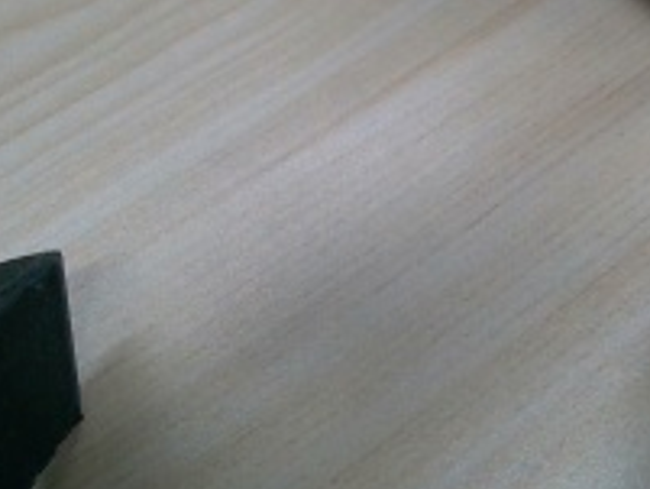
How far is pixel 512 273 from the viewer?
103mm

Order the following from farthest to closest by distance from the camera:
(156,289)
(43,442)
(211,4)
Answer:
1. (211,4)
2. (156,289)
3. (43,442)

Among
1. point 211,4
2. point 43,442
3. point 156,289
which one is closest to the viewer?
point 43,442

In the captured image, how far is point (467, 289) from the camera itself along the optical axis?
4.03 inches

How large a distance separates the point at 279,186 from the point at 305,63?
25mm

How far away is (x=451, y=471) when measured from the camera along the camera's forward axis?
0.300 ft

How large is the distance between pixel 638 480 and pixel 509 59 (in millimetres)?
70

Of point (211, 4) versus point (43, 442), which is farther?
point (211, 4)

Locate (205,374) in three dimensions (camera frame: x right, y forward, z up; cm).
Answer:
(-1.6, 9.9, -1.8)

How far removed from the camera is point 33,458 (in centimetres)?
7.7

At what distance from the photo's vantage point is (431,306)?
0.101m

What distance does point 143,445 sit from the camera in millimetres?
95

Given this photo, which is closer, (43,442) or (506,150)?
(43,442)

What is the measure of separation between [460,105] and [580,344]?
4.4 centimetres

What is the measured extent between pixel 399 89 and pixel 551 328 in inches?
1.86

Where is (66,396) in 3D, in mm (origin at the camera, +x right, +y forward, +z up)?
(-32, 88, -19)

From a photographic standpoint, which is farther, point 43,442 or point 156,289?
point 156,289

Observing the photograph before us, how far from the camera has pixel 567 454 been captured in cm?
9.2

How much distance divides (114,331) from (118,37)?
0.055m

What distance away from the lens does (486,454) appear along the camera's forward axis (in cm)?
9.2

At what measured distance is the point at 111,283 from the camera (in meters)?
0.105

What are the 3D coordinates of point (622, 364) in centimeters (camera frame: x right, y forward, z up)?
(4.2, 9.7, -1.7)
